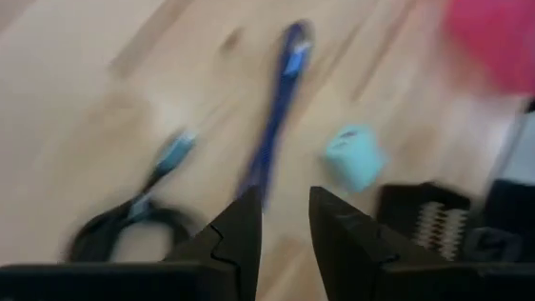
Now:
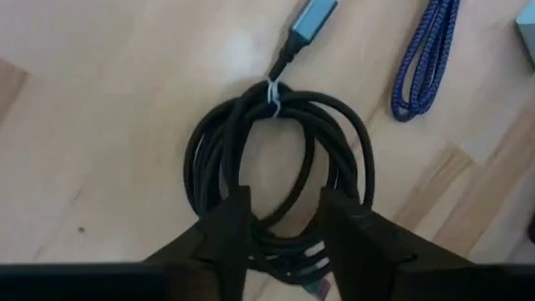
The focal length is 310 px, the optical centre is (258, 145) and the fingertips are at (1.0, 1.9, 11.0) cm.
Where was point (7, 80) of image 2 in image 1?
out of view
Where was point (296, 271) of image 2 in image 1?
out of view
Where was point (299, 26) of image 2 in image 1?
[160, 163]
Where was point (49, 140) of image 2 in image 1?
out of view
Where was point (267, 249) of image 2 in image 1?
out of view
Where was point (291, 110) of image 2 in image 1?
[159, 215]
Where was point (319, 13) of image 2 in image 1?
[177, 154]
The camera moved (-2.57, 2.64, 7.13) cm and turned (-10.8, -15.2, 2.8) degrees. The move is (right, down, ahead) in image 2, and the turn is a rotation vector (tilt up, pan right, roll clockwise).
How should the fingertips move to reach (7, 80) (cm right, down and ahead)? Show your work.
Match in image 1: out of view, so can't triangulate
Estimated depth ≈ 11.9 cm
Right of the camera ≈ -9.8 cm
Down from the camera ≈ -2.5 cm
Offset = (right, down, depth) − fingertips = (-9.8, -2.5, 11.9) − (1.0, 1.9, 11.0) = (-10.8, -4.4, 0.9) cm
Would closing now pinch that exact spot? no
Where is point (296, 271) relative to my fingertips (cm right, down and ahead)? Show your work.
Match in image 1: out of view, so can't triangulate
Estimated depth ≈ 17.1 cm
Right of the camera = (x − centre x) × depth ÷ focal length = (296 − 258) × 17.1 ÷ 310 = 2.1 cm
Down from the camera = (y − centre y) × depth ÷ focal length = (271 − 145) × 17.1 ÷ 310 = 7.0 cm
Offset = (right, down, depth) − fingertips = (2.1, 7.0, 17.1) − (1.0, 1.9, 11.0) = (1.1, 5.1, 6.1) cm
Would closing now pinch that exact spot? no
